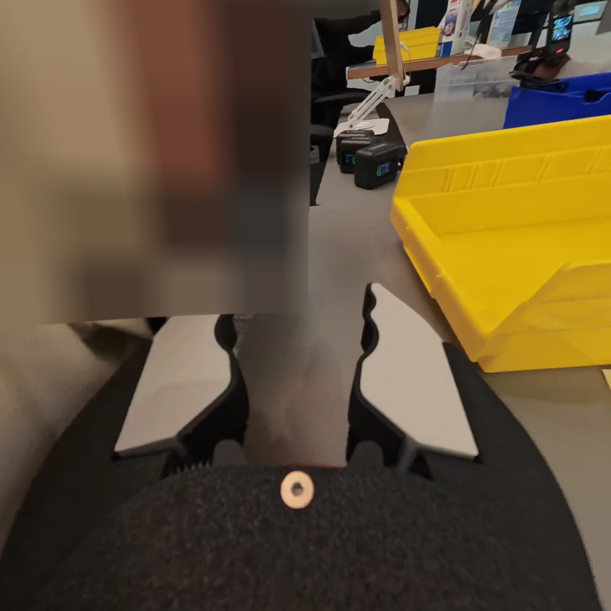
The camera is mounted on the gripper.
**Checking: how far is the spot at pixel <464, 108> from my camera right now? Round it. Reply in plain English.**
The range from the camera to the spot at pixel <464, 108> is 89 centimeters.

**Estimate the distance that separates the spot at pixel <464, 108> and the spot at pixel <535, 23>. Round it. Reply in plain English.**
The distance from the spot at pixel <464, 108> to the spot at pixel <535, 23> is 259 centimeters.

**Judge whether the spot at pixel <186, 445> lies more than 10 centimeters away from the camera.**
No.

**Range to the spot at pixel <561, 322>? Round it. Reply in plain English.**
From the lens, the spot at pixel <561, 322> is about 14 centimeters away.

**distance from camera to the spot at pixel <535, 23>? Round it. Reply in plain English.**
The camera is separated from the spot at pixel <535, 23> by 226 centimeters.

